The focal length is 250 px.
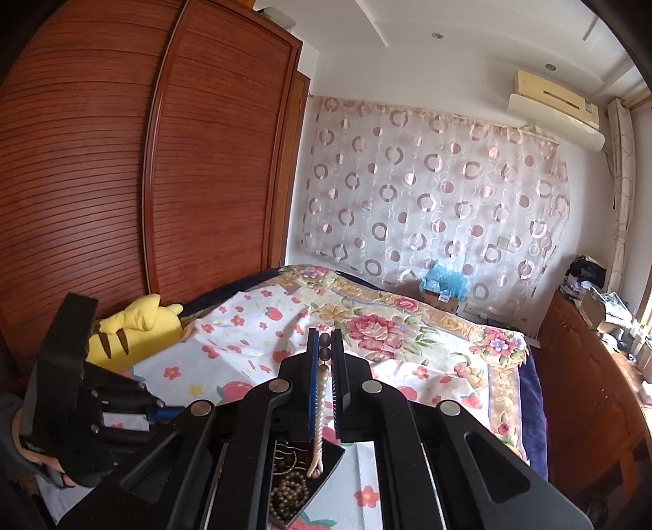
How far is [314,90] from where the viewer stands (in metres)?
1.911

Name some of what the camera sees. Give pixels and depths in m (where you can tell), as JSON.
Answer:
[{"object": "wooden wardrobe", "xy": [143, 162], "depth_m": 0.623}, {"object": "beige bead necklace", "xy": [320, 407]}]

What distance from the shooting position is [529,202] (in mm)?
1337

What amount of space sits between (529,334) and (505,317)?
321 millimetres

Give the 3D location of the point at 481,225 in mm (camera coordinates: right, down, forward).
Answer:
(1183, -373, 1614)

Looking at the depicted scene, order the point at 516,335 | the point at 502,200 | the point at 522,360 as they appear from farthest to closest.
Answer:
the point at 502,200 > the point at 516,335 > the point at 522,360

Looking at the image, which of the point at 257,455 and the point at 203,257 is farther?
the point at 203,257

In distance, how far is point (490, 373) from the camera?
848mm

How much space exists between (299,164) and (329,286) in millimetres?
1380

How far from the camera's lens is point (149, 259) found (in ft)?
2.508

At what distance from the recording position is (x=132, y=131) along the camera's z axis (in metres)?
0.554

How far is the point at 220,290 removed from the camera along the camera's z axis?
43.35 inches

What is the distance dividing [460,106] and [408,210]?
3.273ft

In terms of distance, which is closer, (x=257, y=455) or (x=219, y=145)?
(x=257, y=455)

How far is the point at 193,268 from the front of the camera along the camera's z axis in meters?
0.982

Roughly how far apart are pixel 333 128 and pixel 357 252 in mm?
1133

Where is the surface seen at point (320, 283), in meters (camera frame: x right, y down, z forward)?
(-0.024, 0.047, 1.382)

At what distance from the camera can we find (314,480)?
0.757 ft
